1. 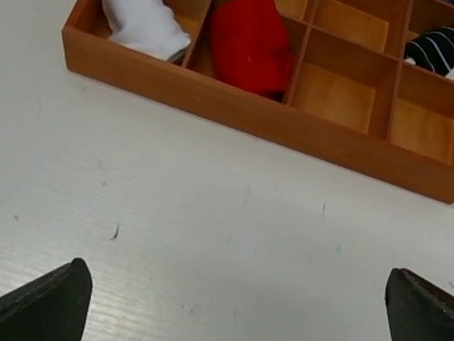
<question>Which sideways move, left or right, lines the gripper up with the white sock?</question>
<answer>left</answer>
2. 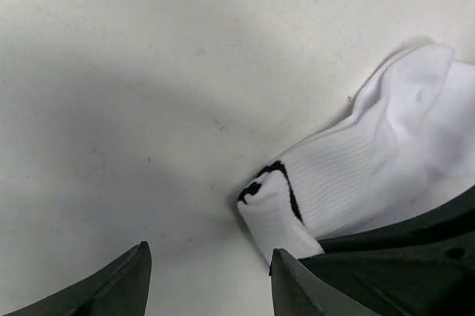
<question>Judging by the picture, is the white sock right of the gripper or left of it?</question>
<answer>right</answer>
